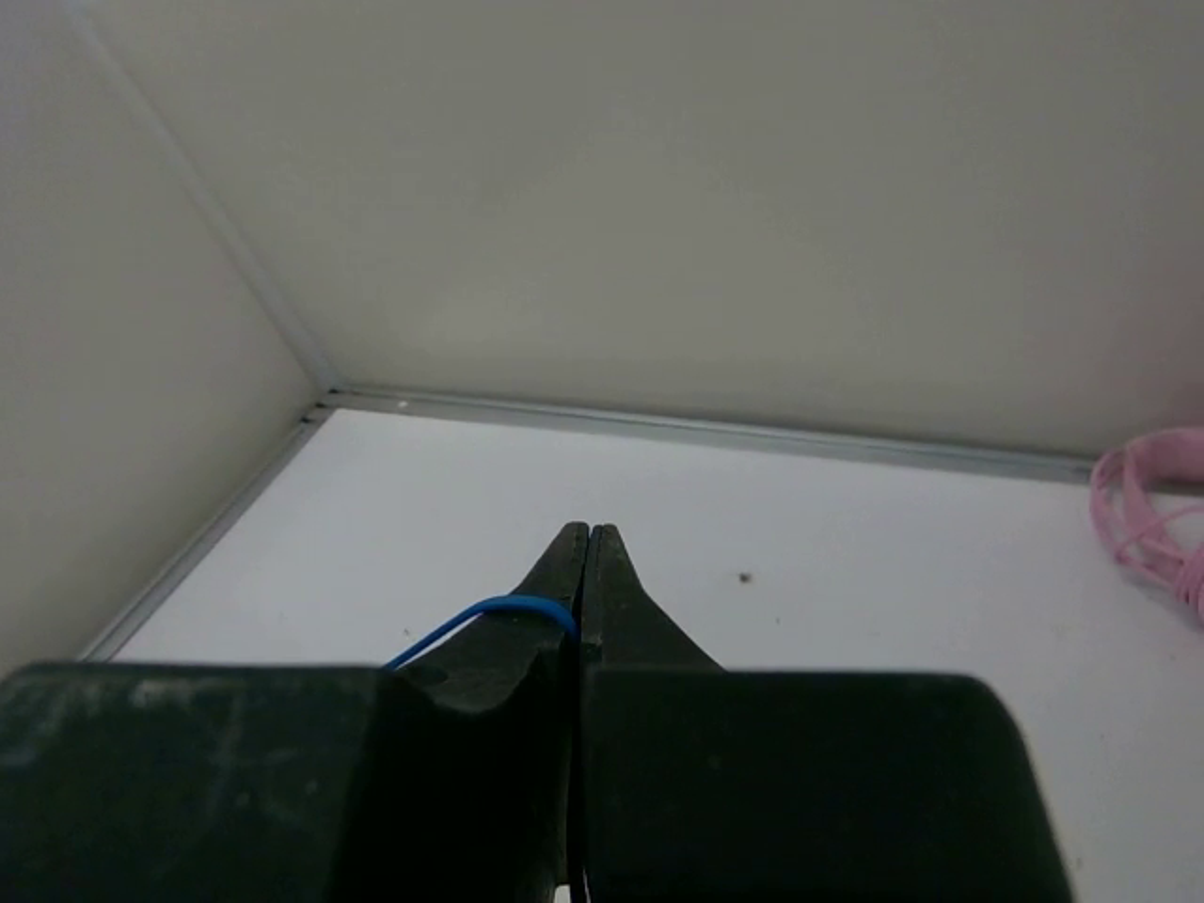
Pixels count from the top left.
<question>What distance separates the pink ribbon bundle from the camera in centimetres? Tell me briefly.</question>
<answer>Roughly 52.0 cm from the viewpoint.</answer>
